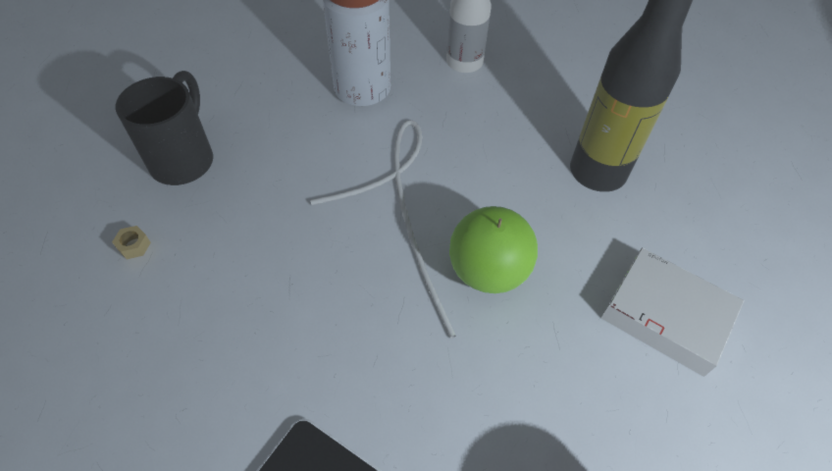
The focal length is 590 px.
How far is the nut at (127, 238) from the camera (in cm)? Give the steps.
Actual size ≈ 3.2 cm
Opposite edges: (119, 230), (143, 254)
Size in the image = √((143 − 119)² + (254 − 230)²) = 34 px
Distance = focal length × actual size / size in the image = 590 × 3.2 / 34 = 55.5 cm
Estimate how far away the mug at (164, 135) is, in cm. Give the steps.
Actual size ≈ 10.2 cm
Opposite edges: (152, 78), (175, 184)
Size in the image = √((175 − 152)² + (184 − 78)²) = 108 px
Distance = focal length × actual size / size in the image = 590 × 10.2 / 108 = 55.7 cm
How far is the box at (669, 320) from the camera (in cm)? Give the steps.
Actual size ≈ 7.4 cm
Opposite edges: (654, 349), (695, 276)
Size in the image = √((695 − 654)² + (349 − 276)²) = 84 px
Distance = focal length × actual size / size in the image = 590 × 7.4 / 84 = 52.0 cm
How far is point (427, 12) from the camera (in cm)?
75.1
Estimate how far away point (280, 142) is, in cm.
62.1
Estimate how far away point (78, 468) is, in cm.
43.5
